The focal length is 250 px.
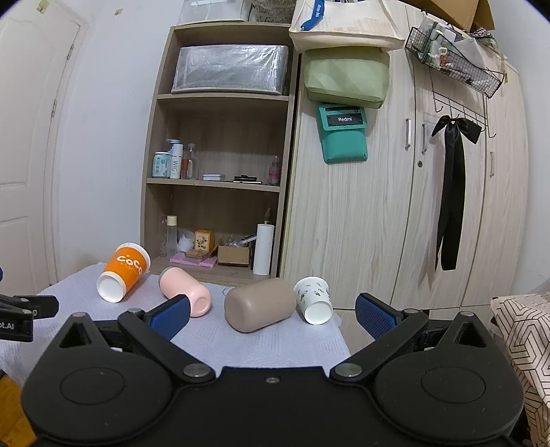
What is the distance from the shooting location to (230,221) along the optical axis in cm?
106.1

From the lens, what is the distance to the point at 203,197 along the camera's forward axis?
1039 millimetres

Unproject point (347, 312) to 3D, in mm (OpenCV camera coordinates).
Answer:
(244, 238, 776)

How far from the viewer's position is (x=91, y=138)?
1048 mm

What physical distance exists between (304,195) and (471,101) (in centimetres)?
75.9

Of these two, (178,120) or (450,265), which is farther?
(178,120)

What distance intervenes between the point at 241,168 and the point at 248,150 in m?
0.080

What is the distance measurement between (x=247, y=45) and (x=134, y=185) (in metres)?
0.825

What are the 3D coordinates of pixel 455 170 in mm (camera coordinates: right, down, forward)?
(527, -196, 578)

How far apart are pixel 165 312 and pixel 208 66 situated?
83.2 cm

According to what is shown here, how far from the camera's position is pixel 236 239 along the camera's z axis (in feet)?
3.508

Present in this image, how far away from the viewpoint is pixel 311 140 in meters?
0.680

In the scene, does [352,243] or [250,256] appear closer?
[352,243]

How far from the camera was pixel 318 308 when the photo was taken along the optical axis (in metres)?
0.424

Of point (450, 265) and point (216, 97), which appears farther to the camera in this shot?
point (216, 97)

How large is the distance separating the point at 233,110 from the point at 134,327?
96.1 cm

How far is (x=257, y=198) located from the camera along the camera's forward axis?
1040mm

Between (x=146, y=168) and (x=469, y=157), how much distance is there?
1129 millimetres

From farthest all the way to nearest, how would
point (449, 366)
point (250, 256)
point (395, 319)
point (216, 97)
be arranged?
point (250, 256)
point (216, 97)
point (395, 319)
point (449, 366)

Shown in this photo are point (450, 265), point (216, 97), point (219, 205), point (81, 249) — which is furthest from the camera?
point (81, 249)

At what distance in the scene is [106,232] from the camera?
1.151 metres

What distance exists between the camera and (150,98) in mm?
1021

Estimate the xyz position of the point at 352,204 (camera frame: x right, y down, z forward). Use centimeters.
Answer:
(23.4, -9.9, 71.2)
